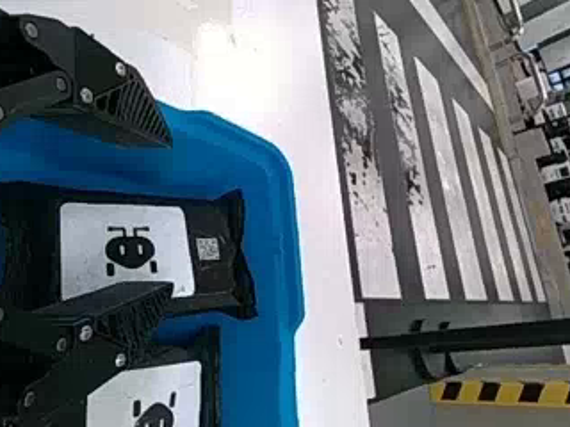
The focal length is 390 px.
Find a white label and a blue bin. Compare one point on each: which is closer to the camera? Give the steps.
White label: pixel (125, 241), depth ≈ 19.8 cm
Blue bin: pixel (219, 161), depth ≈ 25.2 cm
Depths: 19.8 < 25.2
Answer: white label
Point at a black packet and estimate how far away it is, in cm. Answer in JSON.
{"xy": [89, 239], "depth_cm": 18.5}
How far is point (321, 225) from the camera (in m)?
0.416
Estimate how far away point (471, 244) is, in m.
3.389
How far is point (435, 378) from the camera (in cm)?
212.8
